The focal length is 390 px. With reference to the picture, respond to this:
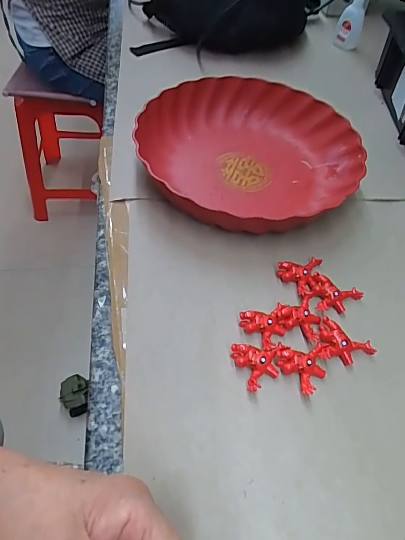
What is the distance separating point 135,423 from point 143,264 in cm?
15.0

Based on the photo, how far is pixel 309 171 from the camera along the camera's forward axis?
1.576 feet

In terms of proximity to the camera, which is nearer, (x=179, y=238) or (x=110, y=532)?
(x=110, y=532)

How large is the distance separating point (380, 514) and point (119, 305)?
0.812ft

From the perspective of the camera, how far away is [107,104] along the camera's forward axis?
0.549 meters

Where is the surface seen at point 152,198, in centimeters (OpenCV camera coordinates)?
(-5.4, -7.8, 42.8)

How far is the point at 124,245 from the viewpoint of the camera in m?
0.389

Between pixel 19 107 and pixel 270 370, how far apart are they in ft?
3.875

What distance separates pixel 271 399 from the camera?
1.002 feet

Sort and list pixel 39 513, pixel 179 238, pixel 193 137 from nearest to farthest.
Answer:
pixel 39 513 → pixel 179 238 → pixel 193 137

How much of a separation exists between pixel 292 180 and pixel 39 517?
0.407 metres

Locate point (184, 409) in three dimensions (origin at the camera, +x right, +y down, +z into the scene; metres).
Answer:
(-0.013, 0.105, 0.293)

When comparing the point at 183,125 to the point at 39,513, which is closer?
the point at 39,513

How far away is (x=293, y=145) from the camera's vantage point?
1.680ft

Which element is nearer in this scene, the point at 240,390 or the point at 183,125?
the point at 240,390

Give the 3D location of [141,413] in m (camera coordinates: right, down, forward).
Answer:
(-0.044, 0.104, 0.286)

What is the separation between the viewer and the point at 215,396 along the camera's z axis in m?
0.304

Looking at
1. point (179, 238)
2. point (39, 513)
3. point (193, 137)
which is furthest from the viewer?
point (193, 137)

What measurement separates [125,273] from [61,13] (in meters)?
0.957

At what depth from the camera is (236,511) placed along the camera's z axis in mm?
254

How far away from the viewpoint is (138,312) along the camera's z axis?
0.344m

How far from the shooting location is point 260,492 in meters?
0.260

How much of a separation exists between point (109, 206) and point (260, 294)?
7.28 inches
